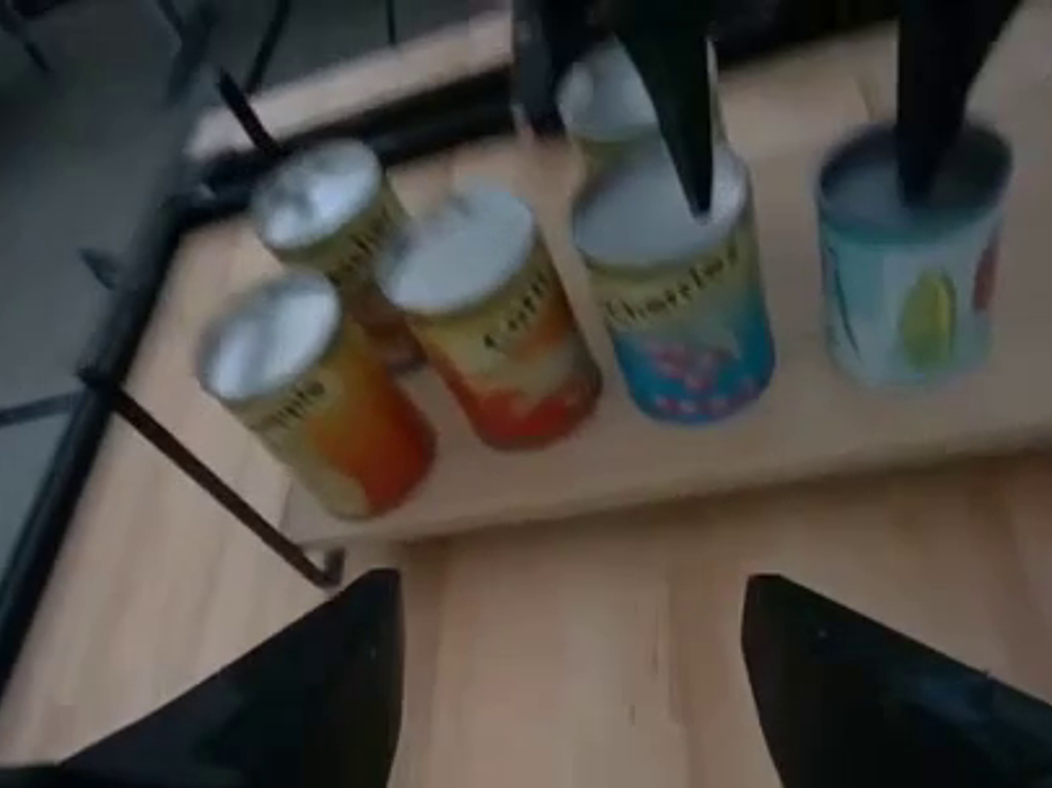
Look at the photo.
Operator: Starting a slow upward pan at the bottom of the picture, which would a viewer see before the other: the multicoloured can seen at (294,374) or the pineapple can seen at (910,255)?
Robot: The multicoloured can
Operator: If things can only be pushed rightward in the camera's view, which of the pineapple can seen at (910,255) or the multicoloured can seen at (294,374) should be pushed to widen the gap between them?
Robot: The pineapple can
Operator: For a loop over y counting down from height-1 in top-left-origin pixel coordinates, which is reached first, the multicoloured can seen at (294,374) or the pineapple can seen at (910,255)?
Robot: The multicoloured can
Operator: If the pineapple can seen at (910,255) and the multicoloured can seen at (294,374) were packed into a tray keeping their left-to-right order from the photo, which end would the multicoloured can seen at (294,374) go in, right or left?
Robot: Left
